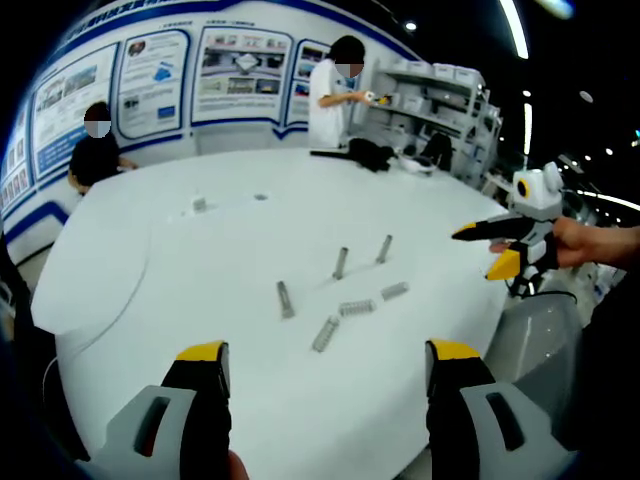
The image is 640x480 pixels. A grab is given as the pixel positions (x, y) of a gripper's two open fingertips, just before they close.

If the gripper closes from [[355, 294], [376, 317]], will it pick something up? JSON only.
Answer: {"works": true}

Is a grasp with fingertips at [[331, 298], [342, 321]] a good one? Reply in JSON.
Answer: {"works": false, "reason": "slips"}

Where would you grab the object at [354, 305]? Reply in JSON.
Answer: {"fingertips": [[359, 295], [369, 317]]}

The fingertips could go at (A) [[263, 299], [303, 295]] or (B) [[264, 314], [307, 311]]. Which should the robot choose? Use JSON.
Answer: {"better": "A", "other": "slips"}

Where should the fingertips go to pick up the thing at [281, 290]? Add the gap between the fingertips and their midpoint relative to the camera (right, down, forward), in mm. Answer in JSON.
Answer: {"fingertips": [[271, 299], [295, 296]], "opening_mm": 35, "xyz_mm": [-56, 75, 287]}

